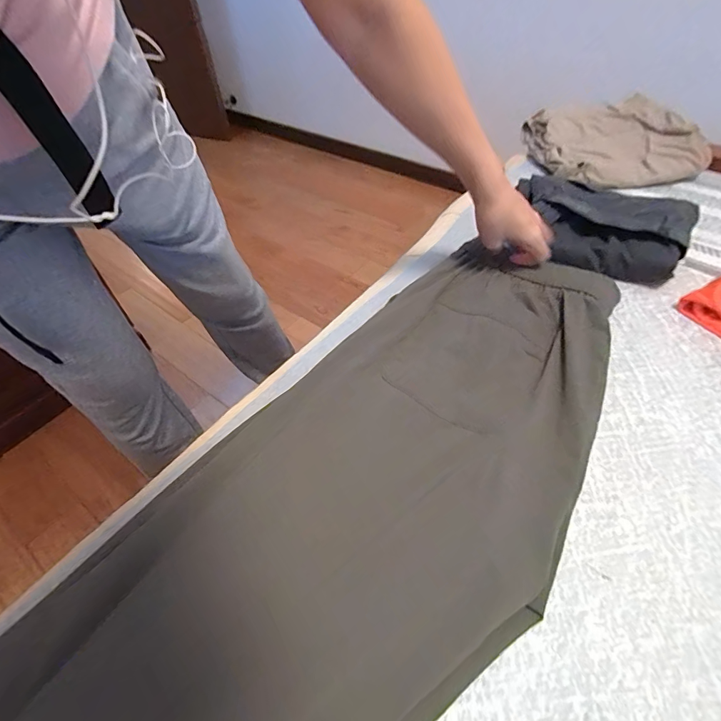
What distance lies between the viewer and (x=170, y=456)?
716 mm

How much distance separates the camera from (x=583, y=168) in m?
0.712

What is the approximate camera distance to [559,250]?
1.882ft

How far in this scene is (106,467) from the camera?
1.026m

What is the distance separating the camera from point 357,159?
218.9 cm

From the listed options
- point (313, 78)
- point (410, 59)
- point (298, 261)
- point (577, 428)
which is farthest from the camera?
point (313, 78)

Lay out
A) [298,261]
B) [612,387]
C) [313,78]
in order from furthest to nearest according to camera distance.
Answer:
[313,78] → [298,261] → [612,387]

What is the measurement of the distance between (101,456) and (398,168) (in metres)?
1.830

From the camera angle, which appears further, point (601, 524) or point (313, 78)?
point (313, 78)

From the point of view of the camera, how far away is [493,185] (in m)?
0.446

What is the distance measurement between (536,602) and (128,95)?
2.023 feet

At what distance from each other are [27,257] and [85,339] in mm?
114

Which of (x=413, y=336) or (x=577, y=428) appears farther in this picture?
(x=413, y=336)

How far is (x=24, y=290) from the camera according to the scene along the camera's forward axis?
466mm

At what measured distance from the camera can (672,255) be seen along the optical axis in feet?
1.713

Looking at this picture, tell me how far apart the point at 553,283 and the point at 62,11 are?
1.886 ft

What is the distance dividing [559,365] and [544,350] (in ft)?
0.078

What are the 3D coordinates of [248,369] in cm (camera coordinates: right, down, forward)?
(-25.3, 1.9, 91.7)

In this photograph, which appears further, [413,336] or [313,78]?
[313,78]

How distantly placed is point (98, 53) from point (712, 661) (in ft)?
2.360

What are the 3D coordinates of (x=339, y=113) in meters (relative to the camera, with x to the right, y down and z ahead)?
(-0.115, -1.356, 2.192)

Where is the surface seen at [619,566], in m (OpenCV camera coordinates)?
(0.216, 0.171, 0.343)

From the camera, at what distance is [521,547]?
340 millimetres
